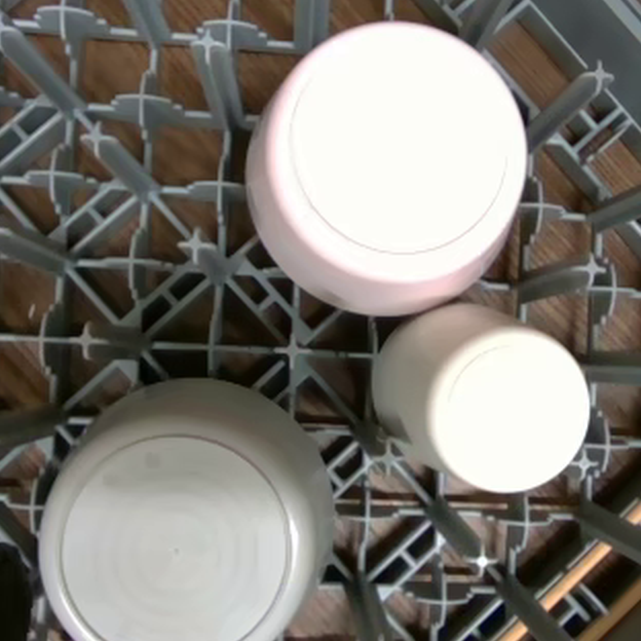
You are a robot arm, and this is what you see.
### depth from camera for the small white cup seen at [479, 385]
That's 223 millimeters.

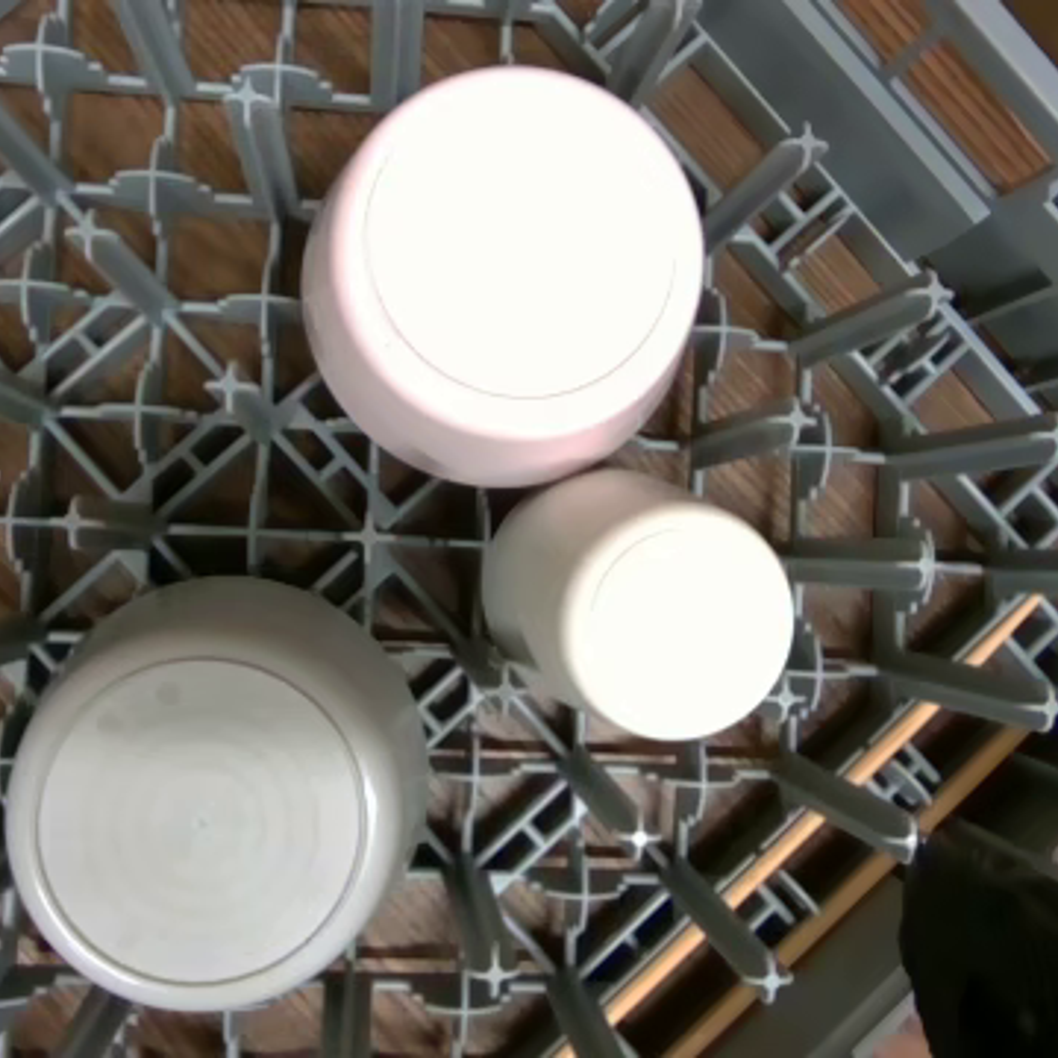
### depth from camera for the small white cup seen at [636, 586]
That's 223 millimeters.

